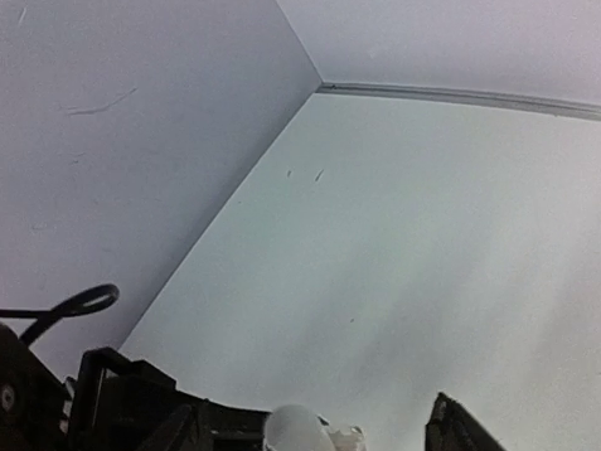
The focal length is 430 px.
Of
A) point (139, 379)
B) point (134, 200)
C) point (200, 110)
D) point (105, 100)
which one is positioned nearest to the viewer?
point (139, 379)

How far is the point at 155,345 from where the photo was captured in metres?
0.628

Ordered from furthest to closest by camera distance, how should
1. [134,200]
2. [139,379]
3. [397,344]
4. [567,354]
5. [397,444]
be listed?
[134,200] → [397,344] → [397,444] → [567,354] → [139,379]

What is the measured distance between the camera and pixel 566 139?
1.586ft

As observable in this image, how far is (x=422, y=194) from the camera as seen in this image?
55.4 centimetres

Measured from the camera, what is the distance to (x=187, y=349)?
59.2 centimetres

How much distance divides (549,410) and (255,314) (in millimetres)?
379

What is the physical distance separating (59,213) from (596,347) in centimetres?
69.1

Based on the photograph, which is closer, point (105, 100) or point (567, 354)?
point (567, 354)

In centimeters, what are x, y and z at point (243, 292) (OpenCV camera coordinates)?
(-8.0, 9.5, 60.6)

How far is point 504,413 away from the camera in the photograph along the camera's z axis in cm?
35.1

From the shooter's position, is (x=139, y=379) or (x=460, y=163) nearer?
(x=139, y=379)

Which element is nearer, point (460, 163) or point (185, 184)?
point (460, 163)

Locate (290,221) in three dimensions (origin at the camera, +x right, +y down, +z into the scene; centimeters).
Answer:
(-1.5, -0.7, 64.7)

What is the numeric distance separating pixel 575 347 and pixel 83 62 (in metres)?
0.703

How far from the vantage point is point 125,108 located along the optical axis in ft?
2.001

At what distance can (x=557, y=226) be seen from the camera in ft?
1.404

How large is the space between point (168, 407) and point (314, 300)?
39.3 centimetres

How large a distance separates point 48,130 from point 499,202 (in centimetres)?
60.9

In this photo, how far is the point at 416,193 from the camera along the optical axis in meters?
0.560

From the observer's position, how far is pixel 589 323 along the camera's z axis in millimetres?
353

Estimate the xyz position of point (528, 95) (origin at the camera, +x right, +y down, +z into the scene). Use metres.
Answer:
(0.343, -0.194, 0.571)

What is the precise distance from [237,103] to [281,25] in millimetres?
184
